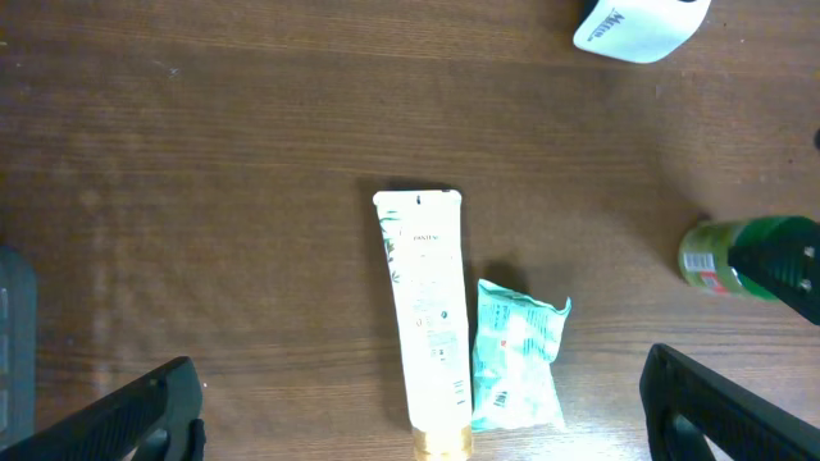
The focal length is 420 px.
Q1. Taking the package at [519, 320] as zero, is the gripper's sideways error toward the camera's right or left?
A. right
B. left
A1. B

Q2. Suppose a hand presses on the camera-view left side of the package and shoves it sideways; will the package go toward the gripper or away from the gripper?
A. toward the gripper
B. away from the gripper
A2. B

